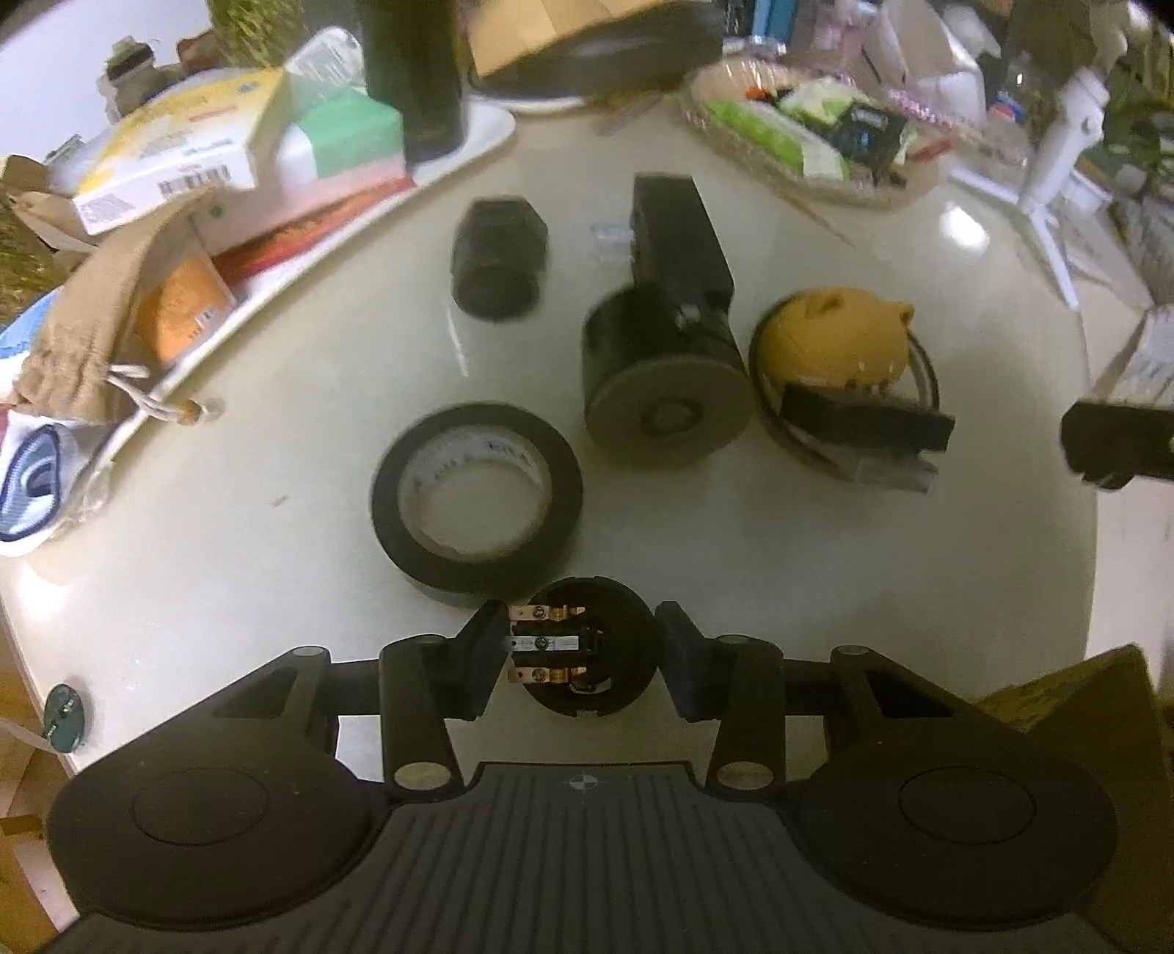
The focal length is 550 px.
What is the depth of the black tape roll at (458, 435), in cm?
18.9
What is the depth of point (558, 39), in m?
0.285
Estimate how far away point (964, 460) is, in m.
0.222
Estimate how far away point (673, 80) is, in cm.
36.1
